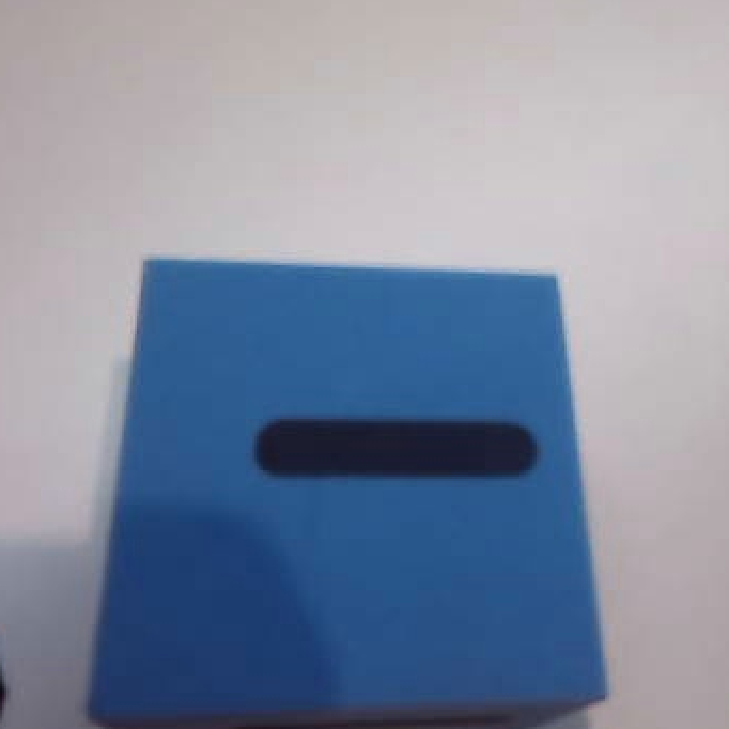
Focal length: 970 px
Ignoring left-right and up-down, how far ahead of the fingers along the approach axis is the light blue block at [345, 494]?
16 millimetres
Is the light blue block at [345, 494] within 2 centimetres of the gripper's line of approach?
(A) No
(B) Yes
(B) Yes
